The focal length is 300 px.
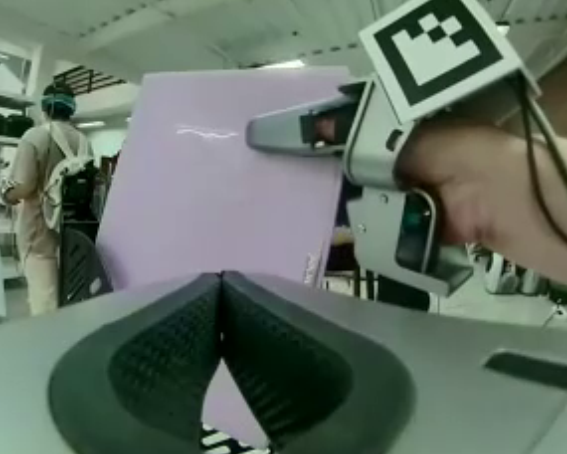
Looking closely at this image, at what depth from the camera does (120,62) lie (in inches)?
128.54

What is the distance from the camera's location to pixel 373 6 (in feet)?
8.218

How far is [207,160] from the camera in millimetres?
247

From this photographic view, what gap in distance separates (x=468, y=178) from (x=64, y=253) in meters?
0.376

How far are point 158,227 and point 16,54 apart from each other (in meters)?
8.784

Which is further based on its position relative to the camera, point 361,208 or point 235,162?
point 235,162

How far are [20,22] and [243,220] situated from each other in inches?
149.96

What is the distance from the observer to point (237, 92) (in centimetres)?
23.9

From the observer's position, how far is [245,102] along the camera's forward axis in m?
0.237

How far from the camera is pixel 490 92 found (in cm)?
13.1

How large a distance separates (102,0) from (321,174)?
3.222 m

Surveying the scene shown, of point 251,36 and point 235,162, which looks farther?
point 251,36

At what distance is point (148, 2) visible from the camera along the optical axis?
2.057m

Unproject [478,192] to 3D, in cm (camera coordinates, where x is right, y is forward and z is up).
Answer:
(10.3, 15.2, 1.3)

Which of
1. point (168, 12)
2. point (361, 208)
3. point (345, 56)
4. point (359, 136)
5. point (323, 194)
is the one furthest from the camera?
point (345, 56)

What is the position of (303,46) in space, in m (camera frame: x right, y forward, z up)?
(0.343, 3.429, 2.275)

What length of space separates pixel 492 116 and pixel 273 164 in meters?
0.149

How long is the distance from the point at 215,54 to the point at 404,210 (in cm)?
415.8

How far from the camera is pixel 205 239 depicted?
9.75 inches

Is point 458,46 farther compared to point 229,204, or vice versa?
point 229,204

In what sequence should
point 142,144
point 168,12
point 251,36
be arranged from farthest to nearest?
point 251,36
point 168,12
point 142,144

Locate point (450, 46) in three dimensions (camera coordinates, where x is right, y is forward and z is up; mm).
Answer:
(86, 124, 80)

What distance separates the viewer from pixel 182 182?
25.5cm
